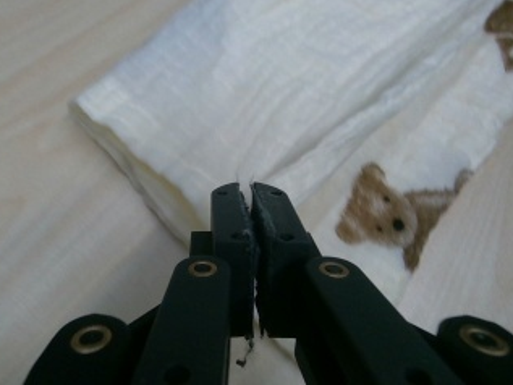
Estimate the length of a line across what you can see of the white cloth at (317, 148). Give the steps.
Physical span: about 17.7 cm
Opposite edges: (105, 148), (491, 148)
Span in pixels = 491 - 105 = 386 px
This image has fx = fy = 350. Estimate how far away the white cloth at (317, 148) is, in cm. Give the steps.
Distance from the camera = focal length * physical span / span in pixels = 350 * 17.7 / 386 = 16.0 cm
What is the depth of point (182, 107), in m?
0.161
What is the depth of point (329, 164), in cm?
15.1
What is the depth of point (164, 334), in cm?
5.5
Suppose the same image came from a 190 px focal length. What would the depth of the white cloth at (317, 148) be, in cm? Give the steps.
Distance from the camera = focal length * physical span / span in pixels = 190 * 17.7 / 386 = 8.7 cm
